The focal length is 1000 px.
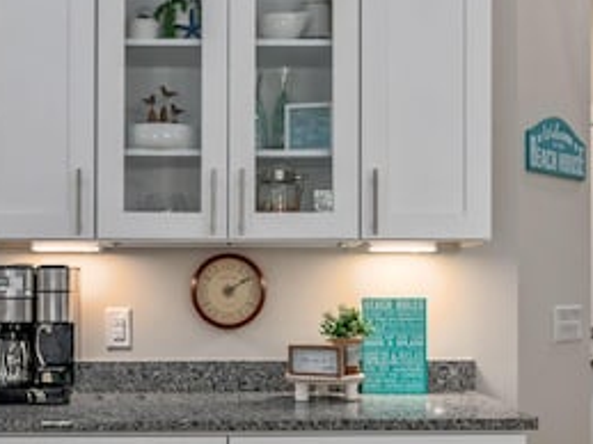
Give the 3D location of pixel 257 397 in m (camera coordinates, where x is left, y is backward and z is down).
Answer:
(0.12, -3.01, 0.53)

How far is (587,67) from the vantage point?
3.77 meters

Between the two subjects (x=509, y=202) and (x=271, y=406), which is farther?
(x=509, y=202)

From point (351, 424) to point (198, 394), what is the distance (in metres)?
0.71

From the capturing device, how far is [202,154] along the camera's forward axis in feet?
9.52

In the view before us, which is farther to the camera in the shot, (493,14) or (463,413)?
(493,14)

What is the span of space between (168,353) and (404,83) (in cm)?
110

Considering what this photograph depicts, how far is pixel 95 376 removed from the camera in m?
3.12

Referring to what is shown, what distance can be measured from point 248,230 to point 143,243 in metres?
0.36

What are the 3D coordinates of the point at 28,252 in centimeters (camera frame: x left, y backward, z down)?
(84, -310, 10)

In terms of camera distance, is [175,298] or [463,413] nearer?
[463,413]

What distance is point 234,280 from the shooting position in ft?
10.5

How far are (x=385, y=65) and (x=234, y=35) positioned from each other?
17.4 inches

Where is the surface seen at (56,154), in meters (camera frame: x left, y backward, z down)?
(0.68, -2.83, -0.19)

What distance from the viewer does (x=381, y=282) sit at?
10.6ft

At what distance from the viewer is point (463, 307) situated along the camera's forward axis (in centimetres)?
326

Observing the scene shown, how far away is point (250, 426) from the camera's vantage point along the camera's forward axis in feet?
8.25

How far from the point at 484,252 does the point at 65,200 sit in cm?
135

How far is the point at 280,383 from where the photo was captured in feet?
10.4

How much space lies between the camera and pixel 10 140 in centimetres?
283

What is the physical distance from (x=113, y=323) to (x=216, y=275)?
363mm
